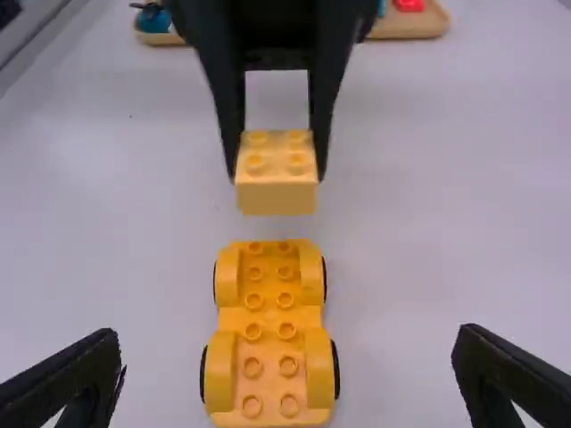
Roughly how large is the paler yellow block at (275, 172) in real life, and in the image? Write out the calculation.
Physical size: about 3.2 cm
Opposite edges: (235, 172), (317, 172)
Size in the image = 317 - 235 = 82 px
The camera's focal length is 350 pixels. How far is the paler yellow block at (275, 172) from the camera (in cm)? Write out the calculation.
Distance from the camera = focal length * physical size / size in the image = 350 * 3.2 / 82 = 13.7 cm
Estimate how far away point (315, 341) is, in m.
0.16
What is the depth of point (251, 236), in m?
0.23
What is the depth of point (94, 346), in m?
0.08
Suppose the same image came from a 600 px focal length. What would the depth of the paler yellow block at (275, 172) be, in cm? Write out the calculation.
Distance from the camera = focal length * physical size / size in the image = 600 * 3.2 / 82 = 23.4 cm
